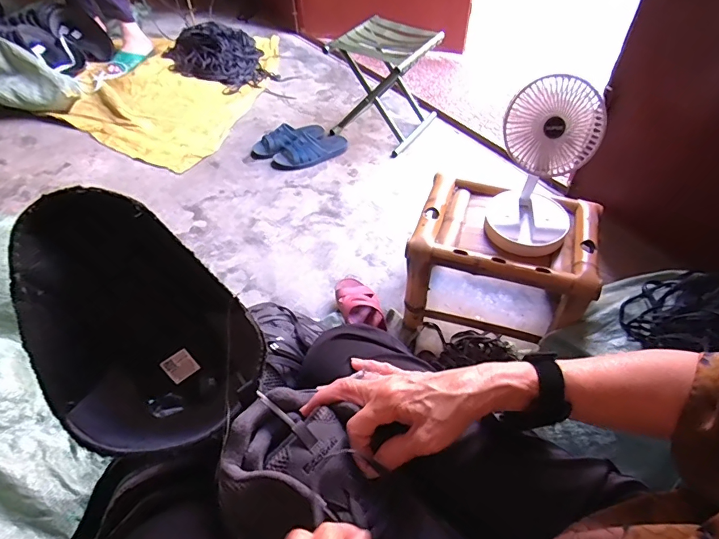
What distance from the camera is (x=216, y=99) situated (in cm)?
174.5

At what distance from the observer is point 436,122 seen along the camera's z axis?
1.58 m

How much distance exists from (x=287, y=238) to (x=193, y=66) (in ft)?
3.49

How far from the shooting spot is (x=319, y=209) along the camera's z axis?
130.4 centimetres

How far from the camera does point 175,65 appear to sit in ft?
6.23

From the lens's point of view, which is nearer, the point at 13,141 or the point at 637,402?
the point at 637,402

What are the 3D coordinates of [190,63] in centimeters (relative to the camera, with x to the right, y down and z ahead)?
(-67.6, -83.8, 186.3)

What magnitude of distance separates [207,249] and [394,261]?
49.4 centimetres

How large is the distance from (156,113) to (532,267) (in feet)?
4.86

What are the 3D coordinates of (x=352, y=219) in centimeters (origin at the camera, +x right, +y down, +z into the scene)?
(-1.6, -14.2, 126.3)

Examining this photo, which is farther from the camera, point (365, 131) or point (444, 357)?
point (365, 131)

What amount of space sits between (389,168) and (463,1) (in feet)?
2.96

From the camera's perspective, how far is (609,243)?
1.12 metres

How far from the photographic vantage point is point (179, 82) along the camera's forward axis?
1.78m

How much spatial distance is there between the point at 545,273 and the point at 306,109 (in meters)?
1.21

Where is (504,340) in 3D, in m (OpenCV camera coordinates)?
(0.326, 0.158, 0.946)

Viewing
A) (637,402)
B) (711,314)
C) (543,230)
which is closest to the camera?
(637,402)

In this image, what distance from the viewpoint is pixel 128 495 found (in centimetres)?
50.8

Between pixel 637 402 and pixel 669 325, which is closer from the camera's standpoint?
pixel 637 402

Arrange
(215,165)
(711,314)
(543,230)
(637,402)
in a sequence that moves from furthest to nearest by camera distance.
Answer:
(215,165)
(543,230)
(711,314)
(637,402)

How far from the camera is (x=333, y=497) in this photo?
13.63 inches

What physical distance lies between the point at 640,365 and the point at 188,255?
38.9 centimetres

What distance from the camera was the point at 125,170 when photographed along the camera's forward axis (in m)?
1.44
